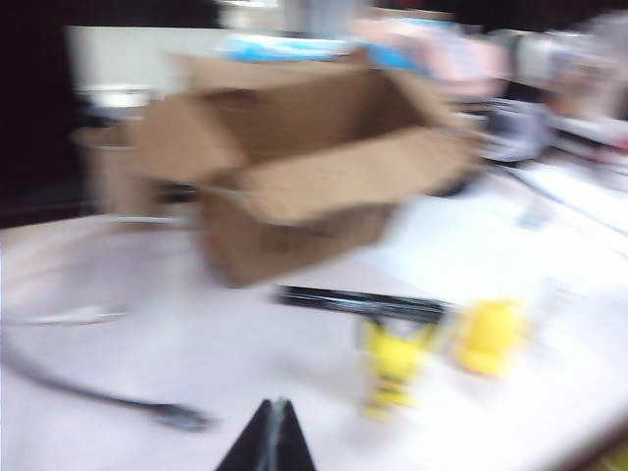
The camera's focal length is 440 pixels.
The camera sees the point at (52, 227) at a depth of 446 mm.
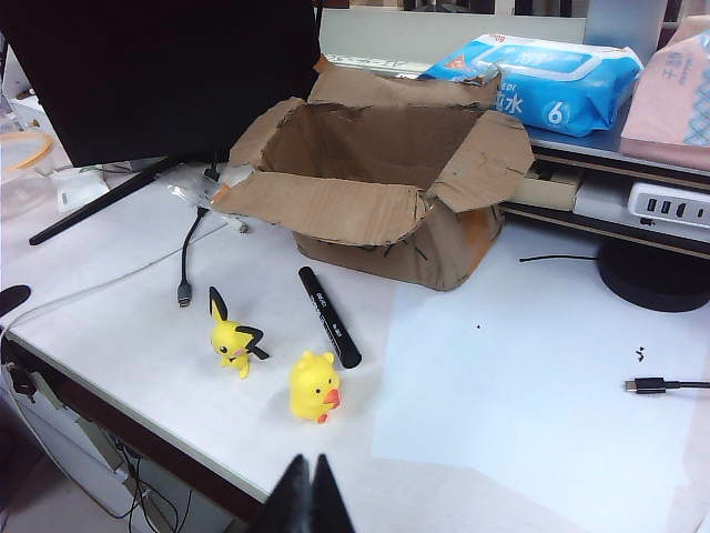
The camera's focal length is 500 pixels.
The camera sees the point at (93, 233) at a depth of 648 mm.
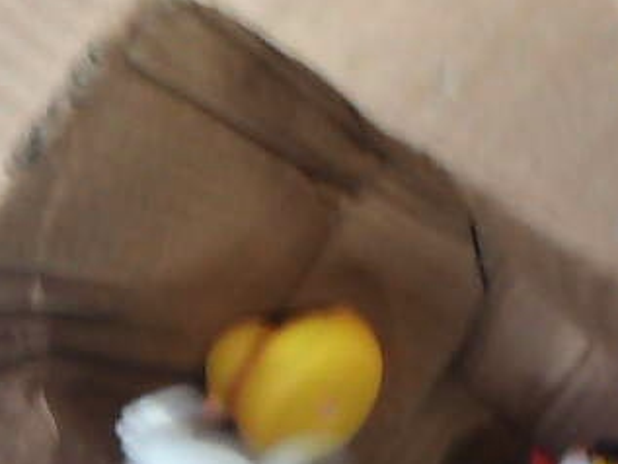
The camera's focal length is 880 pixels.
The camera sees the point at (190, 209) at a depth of 221 mm.
